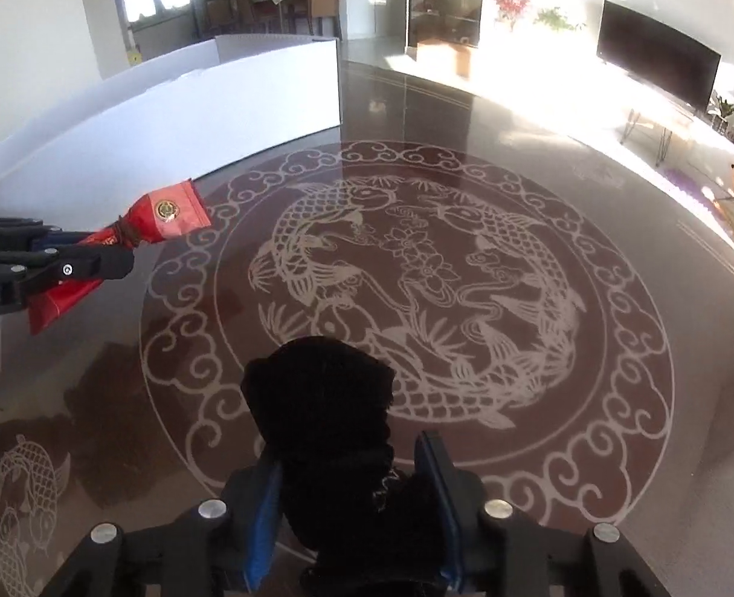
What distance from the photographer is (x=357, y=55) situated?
118.81 inches

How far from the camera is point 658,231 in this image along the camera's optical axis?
273mm

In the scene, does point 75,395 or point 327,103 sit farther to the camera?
point 327,103

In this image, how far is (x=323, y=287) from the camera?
0.210 m

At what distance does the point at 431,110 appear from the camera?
0.415m

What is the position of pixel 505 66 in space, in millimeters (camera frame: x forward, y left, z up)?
(2348, -1085, 1836)

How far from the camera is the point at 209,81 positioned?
0.255 m

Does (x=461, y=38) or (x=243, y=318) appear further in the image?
(x=461, y=38)

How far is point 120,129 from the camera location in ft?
0.747

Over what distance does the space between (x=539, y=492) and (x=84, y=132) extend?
37.2 cm

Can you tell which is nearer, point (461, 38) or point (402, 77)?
point (402, 77)

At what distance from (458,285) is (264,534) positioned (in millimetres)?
172

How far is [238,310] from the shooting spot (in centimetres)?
19.9

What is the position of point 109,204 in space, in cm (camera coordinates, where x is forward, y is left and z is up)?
(25.7, 21.8, 8.8)

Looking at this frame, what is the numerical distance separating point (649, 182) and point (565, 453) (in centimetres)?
39.0

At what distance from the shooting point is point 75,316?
19.9 centimetres

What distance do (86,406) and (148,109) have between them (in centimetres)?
22.9

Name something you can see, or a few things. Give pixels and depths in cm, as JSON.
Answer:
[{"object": "box", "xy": [224, 90], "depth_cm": 26.9}]
